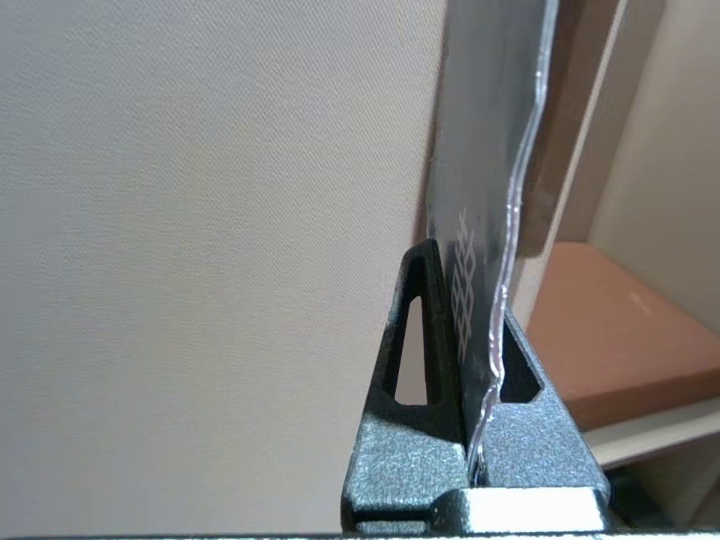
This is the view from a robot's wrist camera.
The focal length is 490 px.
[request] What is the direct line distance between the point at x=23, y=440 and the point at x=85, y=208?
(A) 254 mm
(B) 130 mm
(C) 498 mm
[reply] B
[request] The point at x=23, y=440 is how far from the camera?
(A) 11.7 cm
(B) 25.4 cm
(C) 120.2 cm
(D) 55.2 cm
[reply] B
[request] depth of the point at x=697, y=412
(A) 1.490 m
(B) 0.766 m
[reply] B
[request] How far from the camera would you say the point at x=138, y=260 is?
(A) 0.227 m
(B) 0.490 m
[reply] A
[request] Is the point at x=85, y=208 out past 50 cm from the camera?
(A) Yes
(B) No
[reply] B
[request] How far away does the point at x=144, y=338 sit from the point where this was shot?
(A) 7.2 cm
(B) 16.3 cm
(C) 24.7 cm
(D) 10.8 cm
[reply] C
